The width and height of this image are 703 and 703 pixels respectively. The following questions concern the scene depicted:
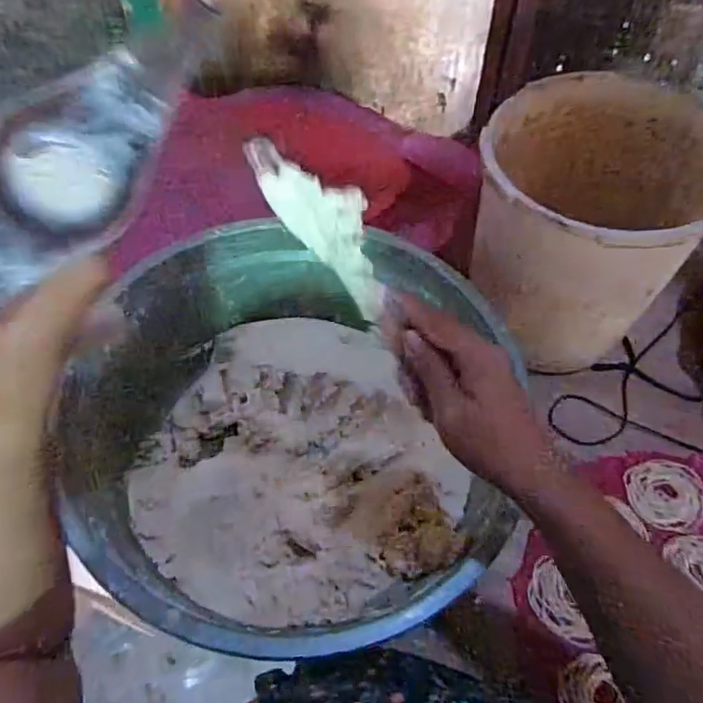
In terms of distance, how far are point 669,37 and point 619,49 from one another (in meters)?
0.060

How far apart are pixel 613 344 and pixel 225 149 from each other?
26.33 inches

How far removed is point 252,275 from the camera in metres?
0.651

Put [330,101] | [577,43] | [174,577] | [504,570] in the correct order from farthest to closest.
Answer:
[330,101] > [577,43] > [504,570] > [174,577]

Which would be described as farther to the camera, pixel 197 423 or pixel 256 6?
pixel 256 6

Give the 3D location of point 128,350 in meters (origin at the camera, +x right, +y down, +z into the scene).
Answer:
(-0.231, -0.001, 0.586)

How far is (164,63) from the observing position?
0.912 m

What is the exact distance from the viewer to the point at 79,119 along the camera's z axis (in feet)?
0.887

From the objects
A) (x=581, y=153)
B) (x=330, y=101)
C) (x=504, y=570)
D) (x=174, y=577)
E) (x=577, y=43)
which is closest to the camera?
(x=174, y=577)

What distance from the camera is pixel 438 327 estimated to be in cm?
36.6

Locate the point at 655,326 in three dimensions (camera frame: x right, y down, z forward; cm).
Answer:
(37.0, -2.9, 74.4)

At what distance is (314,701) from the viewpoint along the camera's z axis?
357 mm

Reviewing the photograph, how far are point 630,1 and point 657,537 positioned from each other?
0.686 metres

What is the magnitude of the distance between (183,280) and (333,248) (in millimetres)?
318

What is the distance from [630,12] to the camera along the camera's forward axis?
82.9 centimetres

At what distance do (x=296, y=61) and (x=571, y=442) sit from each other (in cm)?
74.3

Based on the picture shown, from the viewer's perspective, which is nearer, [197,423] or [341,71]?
[197,423]

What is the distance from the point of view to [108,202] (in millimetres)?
264

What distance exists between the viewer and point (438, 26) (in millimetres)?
884

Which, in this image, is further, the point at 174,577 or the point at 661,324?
the point at 661,324

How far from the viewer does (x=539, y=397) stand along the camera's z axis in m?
0.693

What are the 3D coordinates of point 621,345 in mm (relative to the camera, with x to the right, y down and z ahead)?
(325, -6, 733)

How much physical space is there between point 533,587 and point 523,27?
0.716 metres
